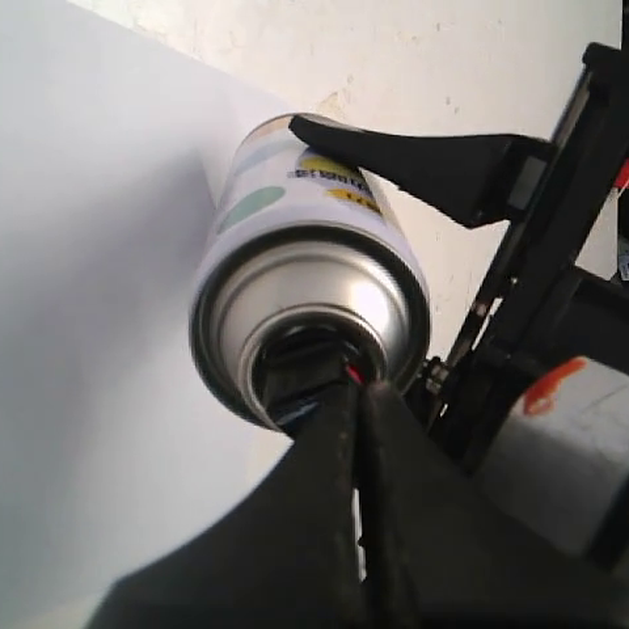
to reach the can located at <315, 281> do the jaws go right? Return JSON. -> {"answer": false}
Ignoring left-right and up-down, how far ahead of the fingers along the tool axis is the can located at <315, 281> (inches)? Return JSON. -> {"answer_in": 1.1}
